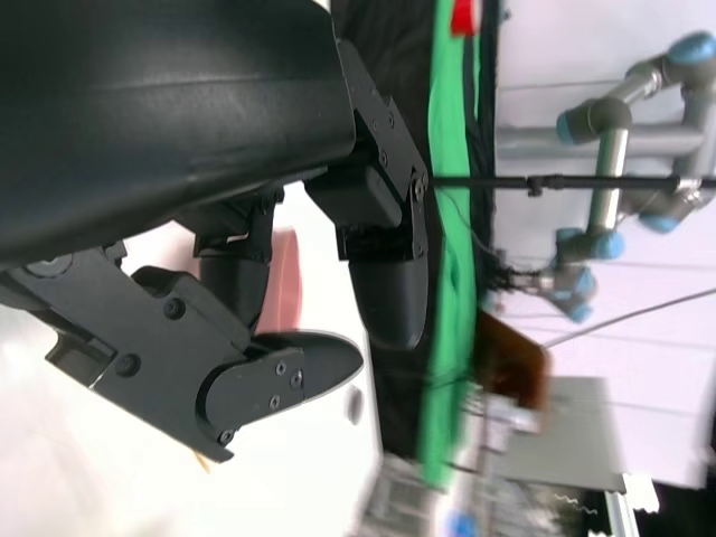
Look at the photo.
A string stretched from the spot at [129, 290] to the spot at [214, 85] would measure 1.5 inches.
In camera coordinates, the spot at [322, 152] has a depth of 3.3 inches.
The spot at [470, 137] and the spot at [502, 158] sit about 27.1 inches from each other.
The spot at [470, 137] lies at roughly 41.5 inches from the camera.
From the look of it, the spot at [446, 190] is 35.4 inches from the camera.
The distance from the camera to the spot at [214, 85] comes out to 2.6 inches.
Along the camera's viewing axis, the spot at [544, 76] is 70.9 inches out.
